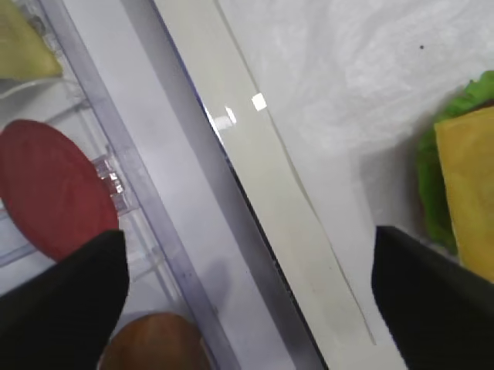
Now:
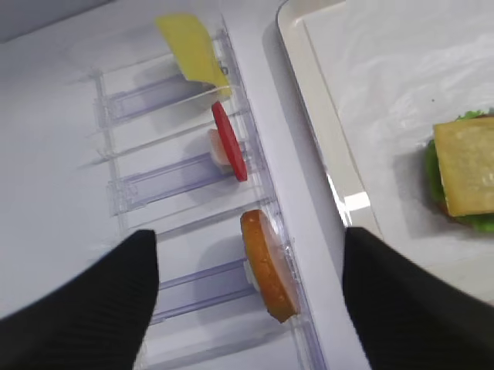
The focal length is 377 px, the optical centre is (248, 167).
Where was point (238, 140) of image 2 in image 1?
[94, 158]
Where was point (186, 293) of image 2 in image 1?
out of view
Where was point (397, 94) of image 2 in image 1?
[360, 39]
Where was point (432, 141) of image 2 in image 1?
[428, 135]
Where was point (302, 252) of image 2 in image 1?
[232, 326]
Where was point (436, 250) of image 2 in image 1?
hidden
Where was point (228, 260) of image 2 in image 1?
hidden
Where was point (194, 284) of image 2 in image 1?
out of view
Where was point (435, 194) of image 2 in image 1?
[435, 229]
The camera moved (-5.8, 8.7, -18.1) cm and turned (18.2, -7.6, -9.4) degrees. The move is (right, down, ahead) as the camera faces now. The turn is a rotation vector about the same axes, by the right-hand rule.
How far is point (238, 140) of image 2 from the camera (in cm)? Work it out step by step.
In image 1: (94, 158)
Lens distortion: small
With the camera's turn undone = (94, 158) rotated by (-18.2, 7.6, 9.4) degrees = (139, 257)
Parallax in y = 257 - 140 = 117 px
Pixels from centre = 257 - 167 = 90 px
Depth = (focal length × move down - pixels from centre × move ahead) / parallax = (377 × 8.7 - 90 × (-18.1)) / 117 = (3279.9 - (-1629)) / 117 = 4908.9 / 117 = 42.0 cm
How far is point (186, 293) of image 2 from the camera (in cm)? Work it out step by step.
In image 1: out of view, so can't triangulate
Depth by eye ≈ 39.3 cm
